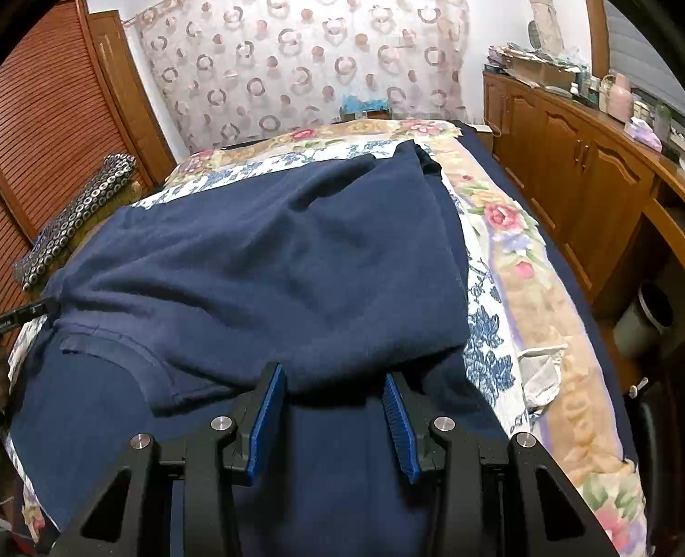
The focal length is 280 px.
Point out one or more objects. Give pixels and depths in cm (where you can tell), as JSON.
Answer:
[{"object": "crumpled white cloth", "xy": [541, 371], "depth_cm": 32.5}, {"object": "wooden cabinet", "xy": [577, 170]}, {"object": "floral bedspread", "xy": [509, 271], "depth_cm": 50.0}]

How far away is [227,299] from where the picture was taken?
16.6 cm

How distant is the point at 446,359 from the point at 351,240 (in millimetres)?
90

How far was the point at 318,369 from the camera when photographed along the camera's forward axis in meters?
0.116

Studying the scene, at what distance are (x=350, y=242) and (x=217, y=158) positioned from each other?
1.388m

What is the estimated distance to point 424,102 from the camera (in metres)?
1.608

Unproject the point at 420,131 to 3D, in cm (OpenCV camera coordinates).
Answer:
(33.7, -63.9, 109.0)

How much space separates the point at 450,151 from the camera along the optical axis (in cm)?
92.8

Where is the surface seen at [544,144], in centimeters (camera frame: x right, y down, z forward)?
(98.2, -67.3, 101.7)

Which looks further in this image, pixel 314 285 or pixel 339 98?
pixel 339 98

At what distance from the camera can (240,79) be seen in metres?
1.556

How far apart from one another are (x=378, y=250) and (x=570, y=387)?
0.418 metres

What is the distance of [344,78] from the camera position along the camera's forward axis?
1.569 m

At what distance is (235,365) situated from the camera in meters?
0.138

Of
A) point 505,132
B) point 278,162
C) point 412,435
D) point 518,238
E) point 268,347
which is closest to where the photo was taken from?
point 412,435

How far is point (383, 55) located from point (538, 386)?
1.946m

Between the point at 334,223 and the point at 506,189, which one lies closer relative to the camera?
the point at 334,223

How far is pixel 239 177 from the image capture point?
348 mm
